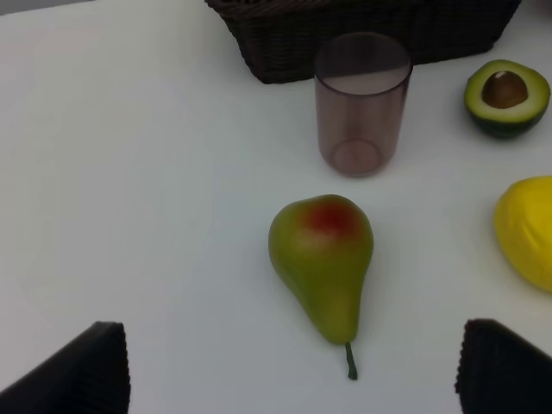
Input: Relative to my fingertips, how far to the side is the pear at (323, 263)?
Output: 2.5 centimeters to the right
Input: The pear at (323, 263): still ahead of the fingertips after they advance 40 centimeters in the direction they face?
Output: no
